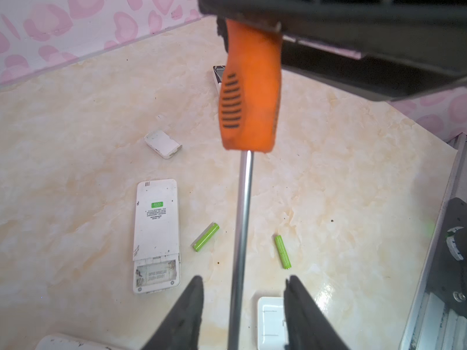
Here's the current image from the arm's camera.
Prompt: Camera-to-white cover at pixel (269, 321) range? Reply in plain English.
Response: The depth of the white cover at pixel (269, 321) is 24.1 cm.

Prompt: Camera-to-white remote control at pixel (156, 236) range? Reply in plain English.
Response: The depth of the white remote control at pixel (156, 236) is 26.1 cm.

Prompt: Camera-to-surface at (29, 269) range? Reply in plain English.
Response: The depth of the surface at (29, 269) is 24.5 cm.

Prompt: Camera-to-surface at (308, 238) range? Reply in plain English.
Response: The depth of the surface at (308, 238) is 29.8 cm.

